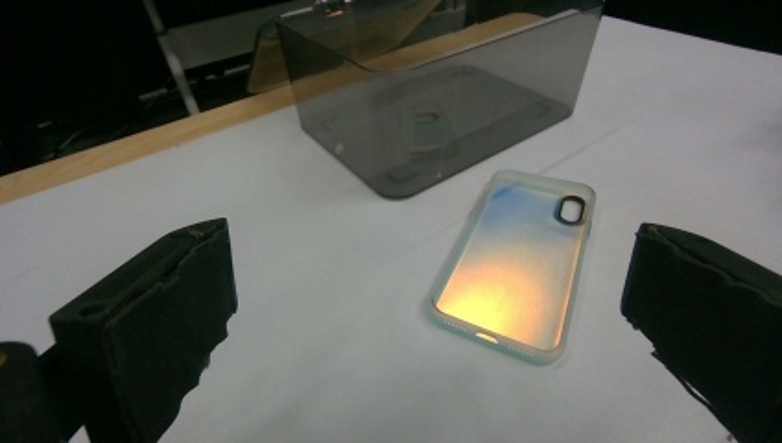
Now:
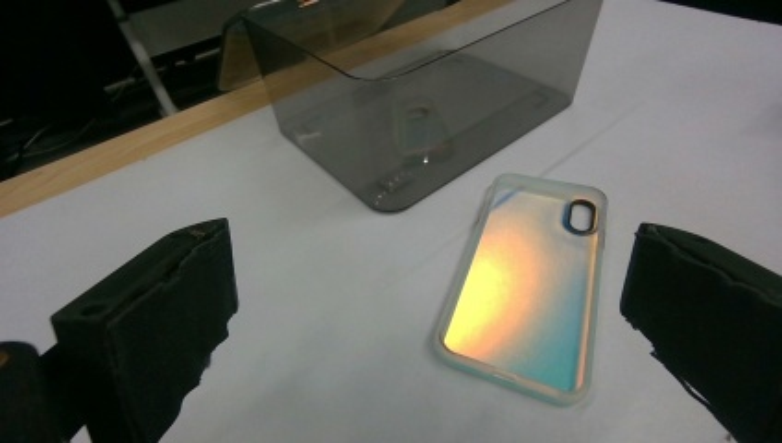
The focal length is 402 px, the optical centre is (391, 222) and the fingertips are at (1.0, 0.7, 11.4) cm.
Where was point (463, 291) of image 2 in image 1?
[457, 266]
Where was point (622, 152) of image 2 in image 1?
[615, 157]
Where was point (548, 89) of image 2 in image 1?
[550, 101]
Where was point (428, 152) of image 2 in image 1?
[435, 149]
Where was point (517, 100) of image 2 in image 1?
[520, 110]
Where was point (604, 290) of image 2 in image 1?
[585, 272]
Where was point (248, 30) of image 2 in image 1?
[279, 33]
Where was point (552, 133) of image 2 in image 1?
[551, 140]
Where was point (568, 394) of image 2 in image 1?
[545, 352]
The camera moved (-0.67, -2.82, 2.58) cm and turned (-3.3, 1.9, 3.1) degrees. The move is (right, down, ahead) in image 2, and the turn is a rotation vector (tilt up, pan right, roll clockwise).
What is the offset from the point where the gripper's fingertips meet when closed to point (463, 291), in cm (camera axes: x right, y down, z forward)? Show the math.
Same point in image 1: (457, 266)
Lens distortion: small
Without the rotation = (457, 266) rotated by (3.3, -1.9, -3.1) degrees = (445, 239)
Parallax in y = 239 - 291 = -52 px
Pixels from centre = 239 - 222 = 17 px
Depth = (focal length * move down - pixels from centre * move ahead) / parallax = (402 * (-2.82) - 17 * 2.58) / (-52) = (-1133.64 - 43.86) / (-52) = -1177.5 / (-52) = 22.6 cm
Right of the camera = (x - centre x) * depth / focal length = (463 - 391) * 22.6 / 402 = 4.0 cm
Down from the camera = (y - centre y) * depth / focal length = (291 - 222) * 22.6 / 402 = 3.9 cm
Offset = (right, down, depth) - fingertips = (4.0, 3.9, 22.6) - (1.0, 0.7, 11.4) = (3.0, 3.2, 11.2) cm
If I closed now, would that point be between the fingertips? no
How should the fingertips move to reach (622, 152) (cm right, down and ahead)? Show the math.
Same point in image 1: (615, 157)
Lens distortion: small
Without the rotation = (615, 157) rotated by (3.3, -1.9, -3.1) degrees = (596, 123)
Parallax in y = 123 - 152 = -29 px
Pixels from centre = 123 - 222 = -99 px
Depth = (focal length * move down - pixels from centre * move ahead) / parallax = (402 * (-2.82) - (-99) * 2.58) / (-29) = (-1133.64 - (-255.42)) / (-29) = -878.22 / (-29) = 30.3 cm
Right of the camera ≈ 17.6 cm
Down from the camera ≈ -5.3 cm
Offset = (right, down, depth) - fingertips = (17.6, -5.3, 30.3) - (1.0, 0.7, 11.4) = (16.6, -6.0, 18.9) cm
If I closed now, would that point be between the fingertips? no
